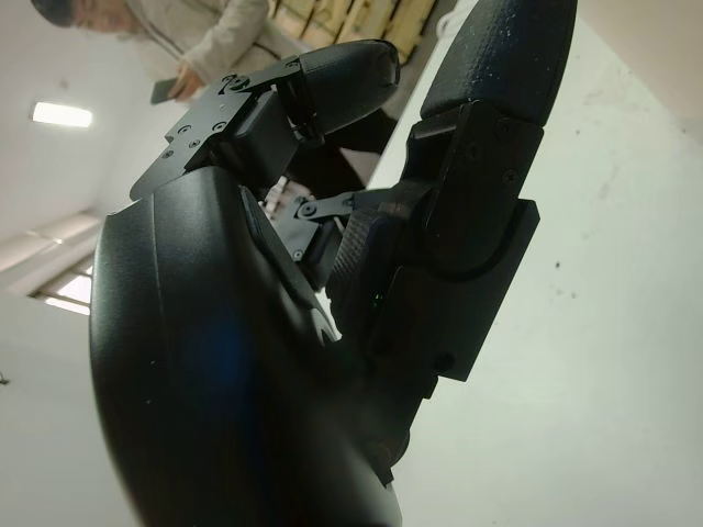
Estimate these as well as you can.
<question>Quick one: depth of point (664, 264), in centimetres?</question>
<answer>9 centimeters</answer>
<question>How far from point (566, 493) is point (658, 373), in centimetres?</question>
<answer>4 centimeters</answer>
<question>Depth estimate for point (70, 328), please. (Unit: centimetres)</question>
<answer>68 centimeters</answer>
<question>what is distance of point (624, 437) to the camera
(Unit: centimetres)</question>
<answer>9 centimeters</answer>
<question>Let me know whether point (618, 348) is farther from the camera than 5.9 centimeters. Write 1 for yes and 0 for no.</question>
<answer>1</answer>
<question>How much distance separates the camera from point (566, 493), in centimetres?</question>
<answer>10 centimeters</answer>
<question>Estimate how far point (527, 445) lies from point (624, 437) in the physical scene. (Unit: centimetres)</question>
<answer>3 centimeters</answer>
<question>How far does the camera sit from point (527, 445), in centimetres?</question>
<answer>11 centimeters</answer>
